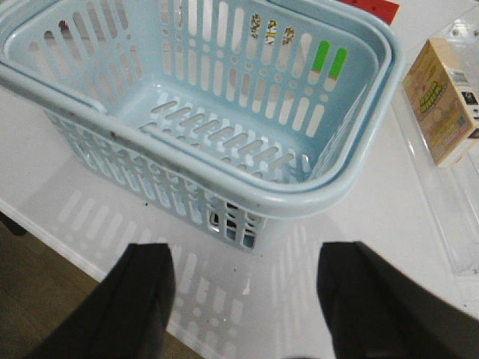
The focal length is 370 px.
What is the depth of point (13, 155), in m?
0.443
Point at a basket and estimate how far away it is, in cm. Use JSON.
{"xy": [235, 112], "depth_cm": 48.6}
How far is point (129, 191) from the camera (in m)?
0.418
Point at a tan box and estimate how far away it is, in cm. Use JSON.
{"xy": [443, 99], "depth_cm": 45.7}
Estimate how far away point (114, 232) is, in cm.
39.9
